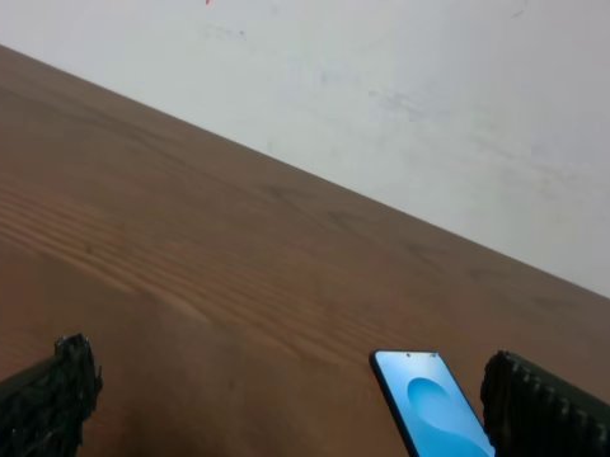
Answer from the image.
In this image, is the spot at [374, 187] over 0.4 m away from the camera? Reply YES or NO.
YES

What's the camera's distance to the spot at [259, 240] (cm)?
Roughly 43.2 cm from the viewpoint.

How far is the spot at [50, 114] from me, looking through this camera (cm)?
Roughly 47.1 cm from the viewpoint.

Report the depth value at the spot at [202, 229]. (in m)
It's roughly 0.407 m from the lens.

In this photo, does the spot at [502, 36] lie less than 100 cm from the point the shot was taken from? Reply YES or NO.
YES

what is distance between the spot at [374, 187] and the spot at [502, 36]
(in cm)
24.8 cm

